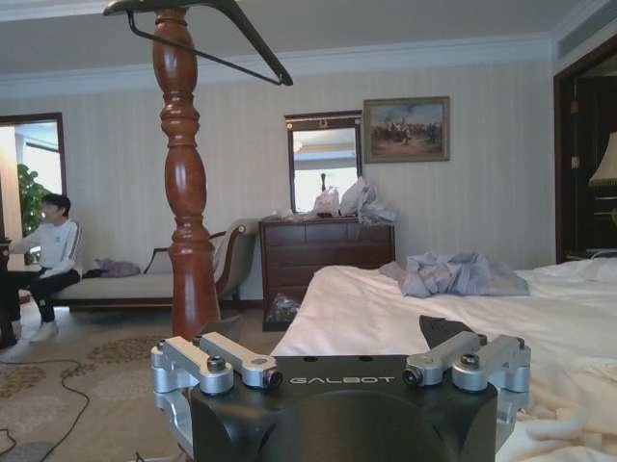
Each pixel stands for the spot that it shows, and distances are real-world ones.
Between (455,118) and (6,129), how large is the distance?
478.0 centimetres

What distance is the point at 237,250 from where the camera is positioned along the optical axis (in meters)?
3.201

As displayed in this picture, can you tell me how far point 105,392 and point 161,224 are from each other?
85.49 inches

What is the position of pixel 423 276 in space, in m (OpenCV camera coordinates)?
(0.358, 0.129, 1.210)

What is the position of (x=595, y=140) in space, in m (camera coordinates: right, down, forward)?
(2.504, -0.850, 3.327)

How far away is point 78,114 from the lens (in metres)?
3.954

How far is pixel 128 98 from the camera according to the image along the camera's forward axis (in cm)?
389.5

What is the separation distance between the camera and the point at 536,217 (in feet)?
11.815

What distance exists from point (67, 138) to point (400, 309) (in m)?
4.273

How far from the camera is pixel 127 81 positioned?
12.754 feet

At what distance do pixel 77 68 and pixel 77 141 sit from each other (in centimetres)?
72.6

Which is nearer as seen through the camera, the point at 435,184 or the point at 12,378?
the point at 12,378

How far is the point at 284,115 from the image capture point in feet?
12.075

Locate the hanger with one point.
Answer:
[227,33]

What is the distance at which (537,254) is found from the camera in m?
3.610

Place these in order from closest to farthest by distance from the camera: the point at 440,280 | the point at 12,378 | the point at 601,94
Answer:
1. the point at 440,280
2. the point at 12,378
3. the point at 601,94

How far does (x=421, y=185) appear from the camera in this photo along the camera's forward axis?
3.685 metres

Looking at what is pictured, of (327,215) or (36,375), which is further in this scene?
(327,215)
